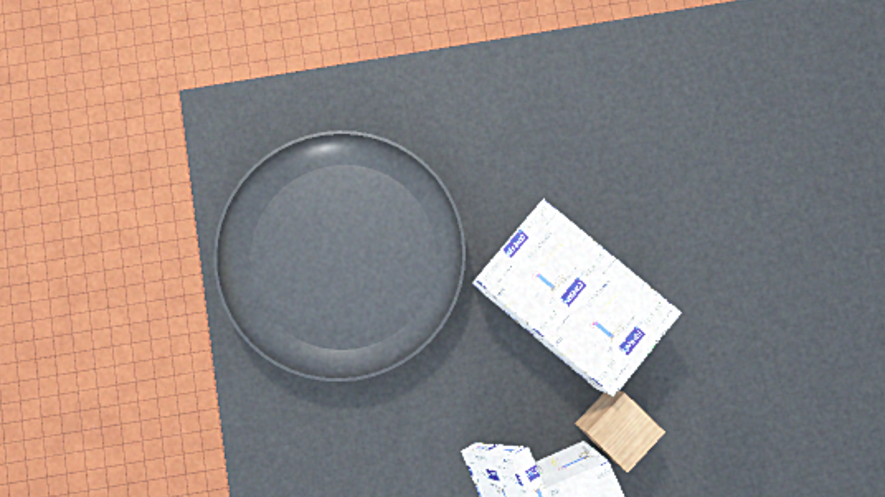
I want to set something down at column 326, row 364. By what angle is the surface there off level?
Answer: 40 degrees
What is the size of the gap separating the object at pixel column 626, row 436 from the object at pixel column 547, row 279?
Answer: 8 mm
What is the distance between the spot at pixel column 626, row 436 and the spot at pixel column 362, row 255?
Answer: 265 mm
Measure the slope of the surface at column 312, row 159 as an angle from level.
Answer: 35 degrees
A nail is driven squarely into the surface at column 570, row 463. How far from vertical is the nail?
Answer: 90 degrees
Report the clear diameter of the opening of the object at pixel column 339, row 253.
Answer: 208 mm
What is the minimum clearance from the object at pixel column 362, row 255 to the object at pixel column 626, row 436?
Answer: 142 mm
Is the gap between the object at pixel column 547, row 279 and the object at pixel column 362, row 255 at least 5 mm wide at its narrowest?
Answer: yes
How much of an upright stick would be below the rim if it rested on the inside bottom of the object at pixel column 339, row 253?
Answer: 21 mm
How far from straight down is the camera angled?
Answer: 6 degrees
